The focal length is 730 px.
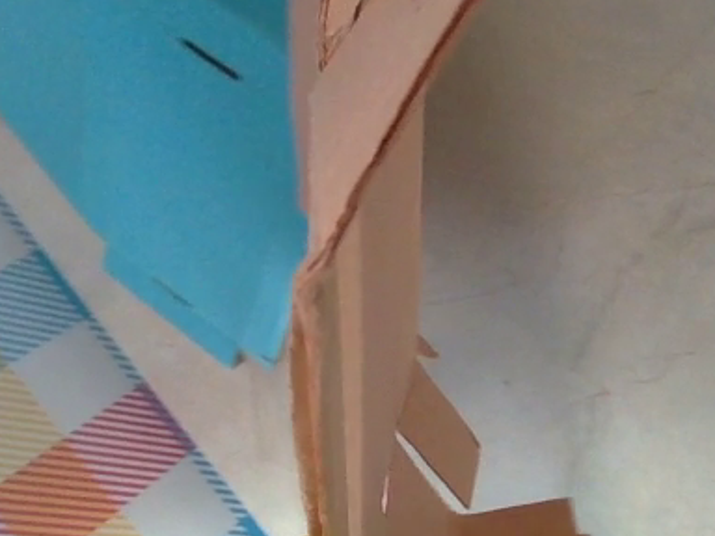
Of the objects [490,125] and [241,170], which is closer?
[490,125]

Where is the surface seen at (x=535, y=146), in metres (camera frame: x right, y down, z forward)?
(0.076, -0.052, 0.318)

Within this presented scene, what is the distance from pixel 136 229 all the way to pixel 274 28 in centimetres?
20.1

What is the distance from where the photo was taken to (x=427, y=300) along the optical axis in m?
0.400

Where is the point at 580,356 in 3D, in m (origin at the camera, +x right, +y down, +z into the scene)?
(0.107, 0.043, 0.355)

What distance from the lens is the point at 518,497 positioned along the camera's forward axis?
0.430 metres

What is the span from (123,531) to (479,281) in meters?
0.476

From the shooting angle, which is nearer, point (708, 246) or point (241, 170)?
point (708, 246)

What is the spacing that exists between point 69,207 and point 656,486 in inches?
19.23

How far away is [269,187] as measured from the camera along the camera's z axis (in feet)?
1.321

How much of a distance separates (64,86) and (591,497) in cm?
40.9

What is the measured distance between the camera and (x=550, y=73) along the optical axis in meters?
0.299

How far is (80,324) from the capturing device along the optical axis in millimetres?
731

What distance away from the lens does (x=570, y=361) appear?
1.179 feet

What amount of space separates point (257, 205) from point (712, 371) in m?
0.244

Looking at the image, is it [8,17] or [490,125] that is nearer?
[490,125]

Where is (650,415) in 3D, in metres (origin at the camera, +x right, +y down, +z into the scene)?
(0.138, 0.070, 0.345)

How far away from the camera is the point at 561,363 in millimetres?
363

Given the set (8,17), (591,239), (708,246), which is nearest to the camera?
(708,246)

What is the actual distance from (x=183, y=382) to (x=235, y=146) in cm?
29.9

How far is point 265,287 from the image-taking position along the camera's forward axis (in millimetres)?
453

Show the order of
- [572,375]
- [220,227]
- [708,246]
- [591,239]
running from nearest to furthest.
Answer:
[708,246] → [591,239] → [572,375] → [220,227]

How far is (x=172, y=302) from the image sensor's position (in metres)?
0.519
